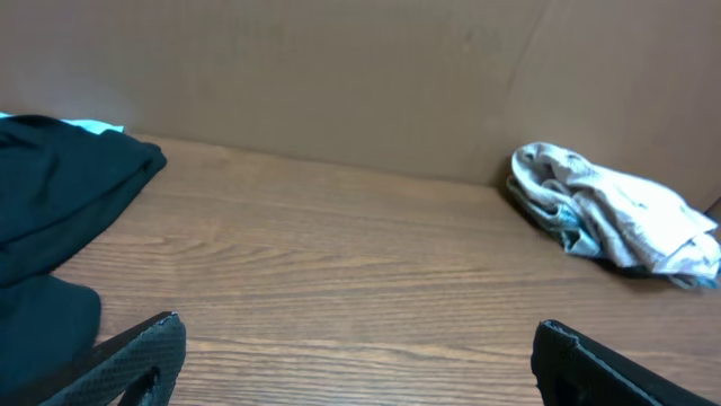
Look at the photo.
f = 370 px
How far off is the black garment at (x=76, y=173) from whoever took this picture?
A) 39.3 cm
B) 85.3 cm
A) 39.3 cm
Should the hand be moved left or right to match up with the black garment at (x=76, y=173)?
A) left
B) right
A) left
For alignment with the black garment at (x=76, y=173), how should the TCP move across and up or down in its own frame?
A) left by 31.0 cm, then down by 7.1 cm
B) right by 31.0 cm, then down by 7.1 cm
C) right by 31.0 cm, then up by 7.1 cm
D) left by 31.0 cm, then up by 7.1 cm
A) left by 31.0 cm, then down by 7.1 cm
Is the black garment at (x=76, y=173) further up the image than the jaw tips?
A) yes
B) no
A) yes
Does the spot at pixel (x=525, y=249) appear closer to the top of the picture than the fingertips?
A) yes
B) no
A) yes
